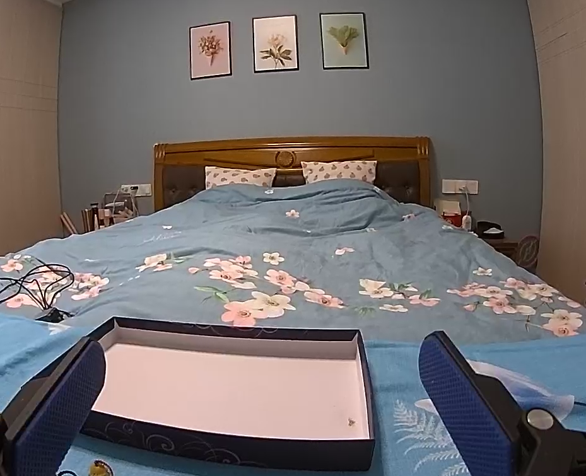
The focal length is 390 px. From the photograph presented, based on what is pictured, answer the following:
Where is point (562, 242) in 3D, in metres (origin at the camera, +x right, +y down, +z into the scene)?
(1.702, 0.034, 2.012)

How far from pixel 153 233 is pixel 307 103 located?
54.81 inches

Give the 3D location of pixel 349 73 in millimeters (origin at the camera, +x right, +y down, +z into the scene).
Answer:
(375, -1040, 2292)

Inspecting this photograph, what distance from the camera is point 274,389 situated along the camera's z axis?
0.351 meters

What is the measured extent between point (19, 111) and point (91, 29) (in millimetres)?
876

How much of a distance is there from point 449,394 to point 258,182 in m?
2.220

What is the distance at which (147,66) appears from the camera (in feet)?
7.972

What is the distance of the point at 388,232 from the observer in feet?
4.893

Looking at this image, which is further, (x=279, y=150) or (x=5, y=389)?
(x=279, y=150)

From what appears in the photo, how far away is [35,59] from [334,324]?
115.79 inches

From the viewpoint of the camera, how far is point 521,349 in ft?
1.296

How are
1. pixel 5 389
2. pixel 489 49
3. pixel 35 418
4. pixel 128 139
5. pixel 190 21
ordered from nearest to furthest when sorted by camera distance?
pixel 35 418, pixel 5 389, pixel 489 49, pixel 190 21, pixel 128 139

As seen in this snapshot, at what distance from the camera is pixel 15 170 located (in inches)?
85.89

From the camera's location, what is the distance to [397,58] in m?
2.236

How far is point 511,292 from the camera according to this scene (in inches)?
32.13

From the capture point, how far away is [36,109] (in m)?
2.320

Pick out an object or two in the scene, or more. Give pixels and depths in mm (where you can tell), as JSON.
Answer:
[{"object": "yellow-green ring", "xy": [101, 471]}, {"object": "box", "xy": [227, 446], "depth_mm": 244}, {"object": "wooden headboard", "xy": [290, 156], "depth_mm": 2348}]
